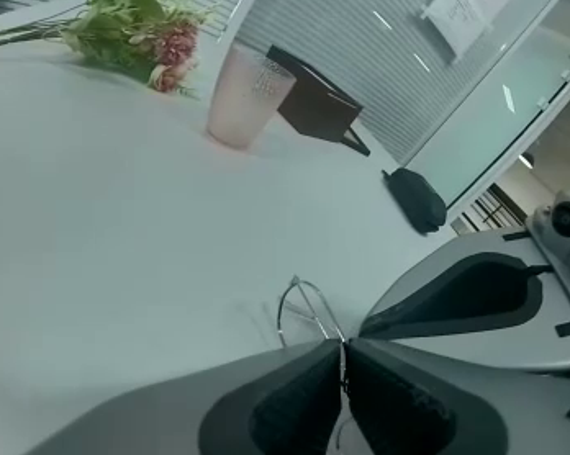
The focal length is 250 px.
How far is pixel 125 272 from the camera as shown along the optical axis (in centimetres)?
13.2

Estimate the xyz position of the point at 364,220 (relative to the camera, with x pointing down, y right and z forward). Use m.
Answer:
(-0.010, 0.106, 0.318)

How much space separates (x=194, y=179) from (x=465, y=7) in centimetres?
123.4

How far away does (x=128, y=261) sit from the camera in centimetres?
13.7

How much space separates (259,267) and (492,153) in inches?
88.48

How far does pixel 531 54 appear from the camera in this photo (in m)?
0.874

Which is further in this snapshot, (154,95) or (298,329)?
(154,95)

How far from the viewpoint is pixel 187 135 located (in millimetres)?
254

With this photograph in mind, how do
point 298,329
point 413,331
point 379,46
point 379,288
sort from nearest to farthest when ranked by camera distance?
point 413,331
point 298,329
point 379,288
point 379,46

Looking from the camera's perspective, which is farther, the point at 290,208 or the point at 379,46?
the point at 379,46

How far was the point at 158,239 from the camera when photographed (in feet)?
0.514

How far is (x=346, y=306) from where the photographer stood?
0.191 m

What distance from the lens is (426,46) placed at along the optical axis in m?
0.777

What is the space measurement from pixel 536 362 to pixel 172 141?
304mm

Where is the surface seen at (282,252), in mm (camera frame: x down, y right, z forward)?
(21, -2, 203)

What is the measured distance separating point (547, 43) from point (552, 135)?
10.532 ft

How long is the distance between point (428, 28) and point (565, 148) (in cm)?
427.8

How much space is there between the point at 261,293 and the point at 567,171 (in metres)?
5.148

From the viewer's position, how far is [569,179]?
7.686 ft

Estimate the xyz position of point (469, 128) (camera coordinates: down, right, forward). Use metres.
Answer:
(-0.665, 1.175, 1.253)

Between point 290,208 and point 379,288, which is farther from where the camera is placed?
point 290,208

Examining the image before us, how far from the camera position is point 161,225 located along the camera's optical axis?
0.542ft

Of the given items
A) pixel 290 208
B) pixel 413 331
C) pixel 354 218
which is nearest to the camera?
pixel 413 331
